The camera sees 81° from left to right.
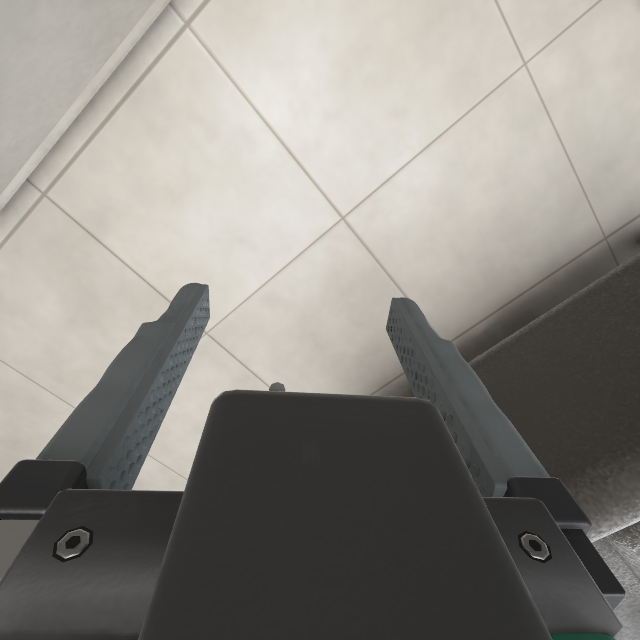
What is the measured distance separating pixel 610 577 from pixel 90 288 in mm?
1362

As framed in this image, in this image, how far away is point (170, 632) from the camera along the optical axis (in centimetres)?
2.6

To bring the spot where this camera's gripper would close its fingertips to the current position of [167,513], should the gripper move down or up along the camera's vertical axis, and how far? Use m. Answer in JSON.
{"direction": "down", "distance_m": 0.035}

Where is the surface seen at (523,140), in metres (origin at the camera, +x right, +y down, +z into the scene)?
(0.571, -0.503, 1.038)

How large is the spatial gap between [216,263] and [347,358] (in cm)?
56.2

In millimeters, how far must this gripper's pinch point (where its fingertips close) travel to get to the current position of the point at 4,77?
811

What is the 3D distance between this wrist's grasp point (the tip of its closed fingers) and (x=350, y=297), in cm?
107.4

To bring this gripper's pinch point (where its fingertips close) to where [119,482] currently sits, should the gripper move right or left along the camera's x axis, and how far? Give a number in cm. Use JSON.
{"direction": "left", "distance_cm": 3.5}

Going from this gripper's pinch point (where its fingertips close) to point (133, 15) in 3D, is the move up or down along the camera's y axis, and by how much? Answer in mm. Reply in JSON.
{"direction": "up", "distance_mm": 633}

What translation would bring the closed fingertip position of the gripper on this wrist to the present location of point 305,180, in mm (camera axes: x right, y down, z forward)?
(-33, -393, 889)

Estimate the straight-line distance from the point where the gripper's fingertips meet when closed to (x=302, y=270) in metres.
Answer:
1.026

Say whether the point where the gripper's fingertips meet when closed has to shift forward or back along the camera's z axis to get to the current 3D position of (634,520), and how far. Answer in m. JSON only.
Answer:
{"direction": "forward", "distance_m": 0.520}

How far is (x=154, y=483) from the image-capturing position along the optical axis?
159.4 cm

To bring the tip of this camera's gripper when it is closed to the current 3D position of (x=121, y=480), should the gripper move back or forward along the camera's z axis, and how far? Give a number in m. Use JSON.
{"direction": "back", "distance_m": 0.087}

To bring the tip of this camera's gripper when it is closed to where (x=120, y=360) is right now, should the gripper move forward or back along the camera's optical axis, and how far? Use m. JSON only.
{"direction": "back", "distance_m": 0.063}

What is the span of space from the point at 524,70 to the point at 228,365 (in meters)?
1.240

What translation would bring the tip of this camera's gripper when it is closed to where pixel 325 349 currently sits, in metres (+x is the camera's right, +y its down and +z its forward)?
(0.028, 0.111, 1.156)

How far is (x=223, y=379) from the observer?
136.1 centimetres

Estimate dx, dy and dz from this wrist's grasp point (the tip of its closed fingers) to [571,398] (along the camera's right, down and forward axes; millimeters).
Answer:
(566, 180, 652)

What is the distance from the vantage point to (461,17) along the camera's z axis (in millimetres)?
903
